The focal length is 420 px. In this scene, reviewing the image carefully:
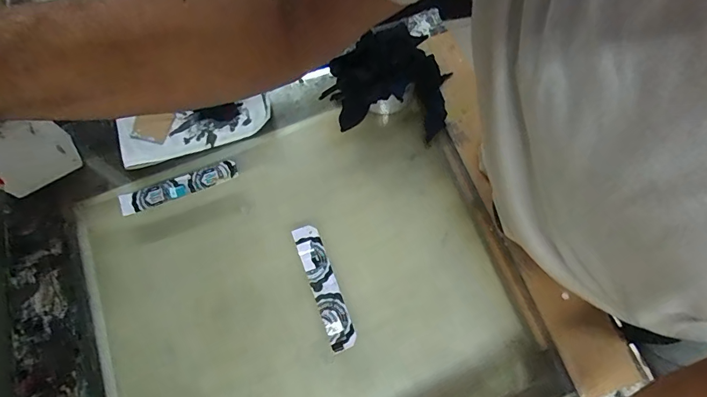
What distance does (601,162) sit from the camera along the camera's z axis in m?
0.24

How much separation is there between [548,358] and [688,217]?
32.7cm

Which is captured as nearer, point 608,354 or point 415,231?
point 608,354

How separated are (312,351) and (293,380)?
39 mm

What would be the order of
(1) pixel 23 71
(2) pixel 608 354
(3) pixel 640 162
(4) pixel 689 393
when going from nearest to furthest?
1. (1) pixel 23 71
2. (3) pixel 640 162
3. (4) pixel 689 393
4. (2) pixel 608 354

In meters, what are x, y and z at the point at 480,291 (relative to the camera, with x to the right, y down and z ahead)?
(0.162, 0.120, 0.539)

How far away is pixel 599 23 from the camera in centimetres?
21.3

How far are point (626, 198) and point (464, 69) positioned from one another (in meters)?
0.42

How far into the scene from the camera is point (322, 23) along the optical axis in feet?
0.96

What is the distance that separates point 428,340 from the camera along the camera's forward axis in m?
0.52

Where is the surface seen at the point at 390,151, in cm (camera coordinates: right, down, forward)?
(5.3, -6.8, 59.8)

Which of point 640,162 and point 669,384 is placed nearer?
point 640,162

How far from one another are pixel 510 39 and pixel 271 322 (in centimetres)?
42.3

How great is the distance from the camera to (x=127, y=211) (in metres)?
0.55

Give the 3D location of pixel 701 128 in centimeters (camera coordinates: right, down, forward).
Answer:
(15.0, -3.0, 18.1)

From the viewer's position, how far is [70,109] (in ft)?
0.71

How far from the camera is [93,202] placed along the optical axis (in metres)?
0.58

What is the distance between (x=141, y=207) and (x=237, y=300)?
17.5 centimetres

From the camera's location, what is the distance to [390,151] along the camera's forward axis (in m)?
0.60

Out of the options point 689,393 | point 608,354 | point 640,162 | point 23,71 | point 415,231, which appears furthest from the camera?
point 415,231

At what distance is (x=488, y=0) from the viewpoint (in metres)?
0.28

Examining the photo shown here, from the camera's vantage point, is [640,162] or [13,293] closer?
[640,162]

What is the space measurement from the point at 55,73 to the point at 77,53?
0.045 feet
